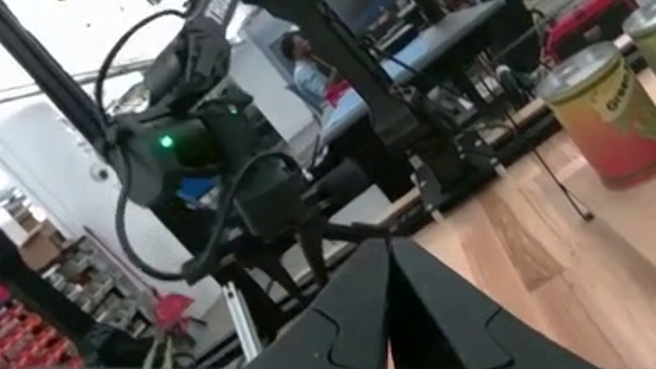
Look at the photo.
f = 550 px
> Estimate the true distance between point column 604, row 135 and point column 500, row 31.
approx. 77.3 cm
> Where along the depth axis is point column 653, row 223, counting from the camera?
approx. 38.7 cm
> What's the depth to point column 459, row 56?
approx. 112.1 cm
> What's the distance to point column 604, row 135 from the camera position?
approx. 42.2 cm
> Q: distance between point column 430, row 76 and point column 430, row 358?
approx. 109.0 cm
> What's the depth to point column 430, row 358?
approx. 7.4 cm
